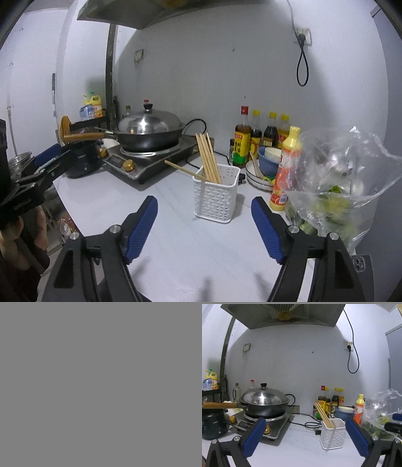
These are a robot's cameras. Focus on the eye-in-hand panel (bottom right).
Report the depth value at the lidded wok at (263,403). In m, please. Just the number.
0.449
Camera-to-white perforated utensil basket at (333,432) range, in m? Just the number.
0.335
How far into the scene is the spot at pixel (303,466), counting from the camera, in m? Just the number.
0.247
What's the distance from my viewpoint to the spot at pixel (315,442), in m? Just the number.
0.405
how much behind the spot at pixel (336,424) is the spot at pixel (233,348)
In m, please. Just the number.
0.431
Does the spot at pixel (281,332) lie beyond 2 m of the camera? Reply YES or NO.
NO
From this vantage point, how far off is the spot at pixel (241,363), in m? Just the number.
0.850
